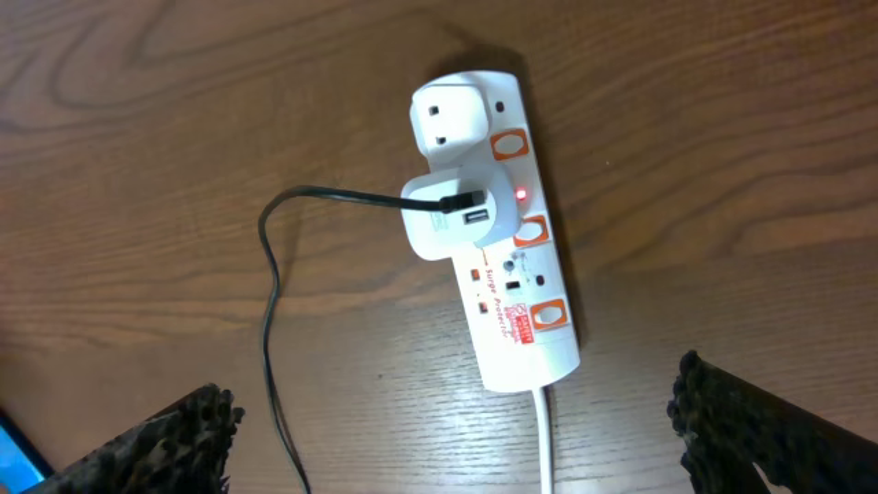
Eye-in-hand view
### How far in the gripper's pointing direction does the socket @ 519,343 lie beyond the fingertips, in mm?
~163 millimeters

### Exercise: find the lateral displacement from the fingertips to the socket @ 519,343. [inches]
2.1 inches right

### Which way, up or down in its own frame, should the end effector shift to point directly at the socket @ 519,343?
down

